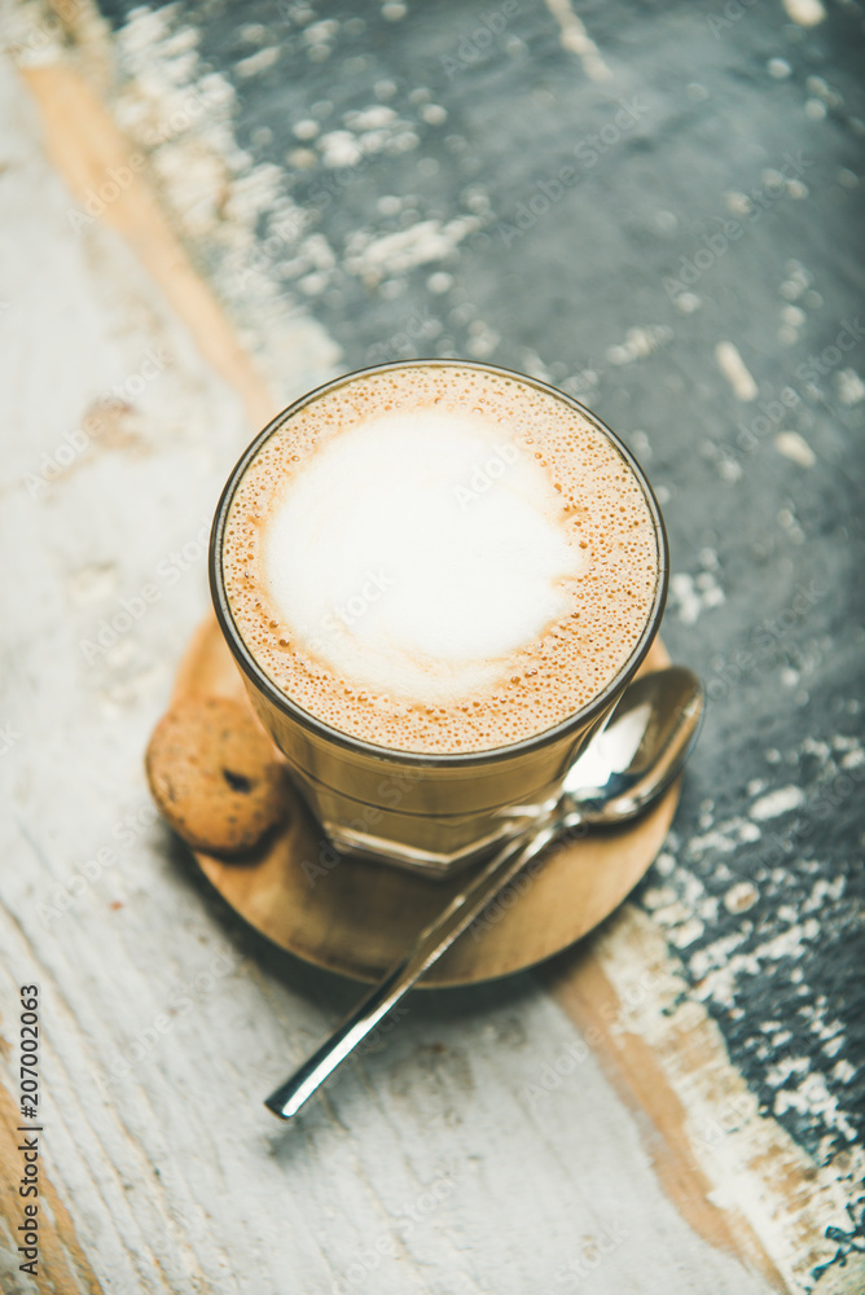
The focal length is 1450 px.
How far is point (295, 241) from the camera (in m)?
0.407
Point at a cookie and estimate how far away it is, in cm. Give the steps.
Position in the image: (216, 775)
Opposite edges: (183, 702), (249, 850)
Span in the image = sqrt((249 - 183)^2 + (850 - 702)^2) = 162 px
Physical span: about 3.7 cm
Distance from the camera = focal length * physical span / span in the image = 1450 * 3.7 / 162 = 33.1 cm
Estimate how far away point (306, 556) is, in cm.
28.9
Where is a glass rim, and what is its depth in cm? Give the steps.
Position in the image: (386, 750)
Opposite edges: (207, 563), (662, 614)
Span in the image = sqrt((662 - 207)^2 + (614 - 563)^2) = 458 px
Physical span: about 8.8 cm
Distance from the camera = focal length * physical span / span in the image = 1450 * 8.8 / 458 = 27.9 cm
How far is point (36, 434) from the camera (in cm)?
38.6
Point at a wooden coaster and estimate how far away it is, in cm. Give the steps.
Position in the image: (405, 901)
Opposite edges: (196, 851), (607, 913)
Span in the image = sqrt((607 - 196)^2 + (913 - 851)^2) = 416 px
Physical span: about 9.3 cm
Distance from the camera = focal length * physical span / span in the image = 1450 * 9.3 / 416 = 32.4 cm
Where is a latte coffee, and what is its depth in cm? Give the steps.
Position in the image: (439, 560)
Opposite edges: (222, 544), (657, 571)
Span in the image = sqrt((657 - 222)^2 + (571 - 544)^2) = 436 px
Physical span: about 8.7 cm
Distance from the camera = focal length * physical span / span in the image = 1450 * 8.7 / 436 = 28.9 cm
